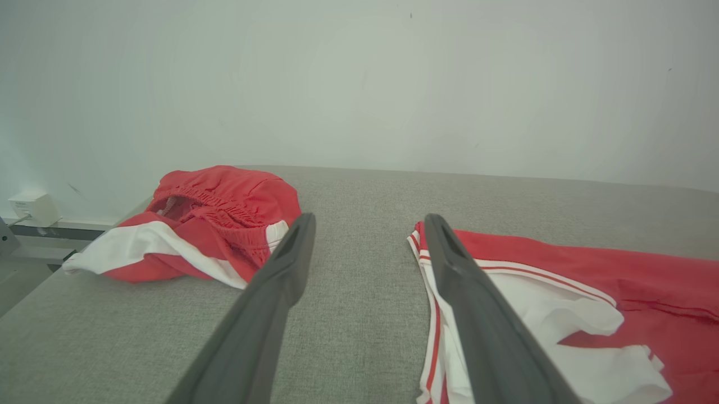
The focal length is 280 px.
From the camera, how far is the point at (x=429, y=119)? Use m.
The depth is 0.60 meters.
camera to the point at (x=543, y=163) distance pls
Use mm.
Roughly 648 millimeters from the viewpoint.
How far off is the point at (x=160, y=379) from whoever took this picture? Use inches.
7 inches.
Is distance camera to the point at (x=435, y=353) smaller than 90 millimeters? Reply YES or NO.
NO.
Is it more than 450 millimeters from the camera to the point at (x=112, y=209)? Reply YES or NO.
YES.
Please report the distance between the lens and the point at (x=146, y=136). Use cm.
Roughly 63 centimeters from the viewpoint.
